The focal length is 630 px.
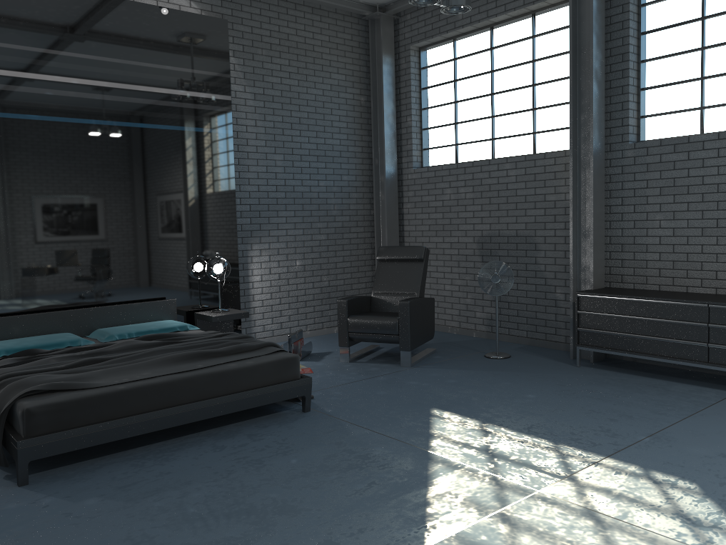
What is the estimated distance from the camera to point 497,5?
22.1 ft

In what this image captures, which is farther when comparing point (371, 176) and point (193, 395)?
point (371, 176)

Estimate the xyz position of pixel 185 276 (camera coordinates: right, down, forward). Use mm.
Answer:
(-1795, 43, 6413)

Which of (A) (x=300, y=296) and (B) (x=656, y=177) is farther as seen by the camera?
(A) (x=300, y=296)

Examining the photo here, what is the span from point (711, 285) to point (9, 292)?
5.93m

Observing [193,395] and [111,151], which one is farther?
[111,151]

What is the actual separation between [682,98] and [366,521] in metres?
4.69

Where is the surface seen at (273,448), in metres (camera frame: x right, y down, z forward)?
(-0.55, 1.08, 3.86)

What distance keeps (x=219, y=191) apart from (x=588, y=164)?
12.0 ft

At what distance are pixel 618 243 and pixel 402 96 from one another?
11.1 feet

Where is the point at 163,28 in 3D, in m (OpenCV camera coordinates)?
(-1.94, -2.37, 6.15)

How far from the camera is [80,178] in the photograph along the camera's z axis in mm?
5725

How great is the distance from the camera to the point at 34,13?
543cm

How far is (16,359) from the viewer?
447cm

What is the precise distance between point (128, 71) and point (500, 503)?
507cm

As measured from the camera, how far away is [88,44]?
225 inches

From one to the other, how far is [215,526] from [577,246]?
4.34 meters

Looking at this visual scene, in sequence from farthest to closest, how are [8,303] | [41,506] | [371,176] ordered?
1. [371,176]
2. [8,303]
3. [41,506]

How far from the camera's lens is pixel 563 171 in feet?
20.6

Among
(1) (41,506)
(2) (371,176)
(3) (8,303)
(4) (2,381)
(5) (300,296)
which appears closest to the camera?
(1) (41,506)

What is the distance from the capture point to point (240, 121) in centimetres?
690

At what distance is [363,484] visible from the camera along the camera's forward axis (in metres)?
3.30

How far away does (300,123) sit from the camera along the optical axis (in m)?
7.40
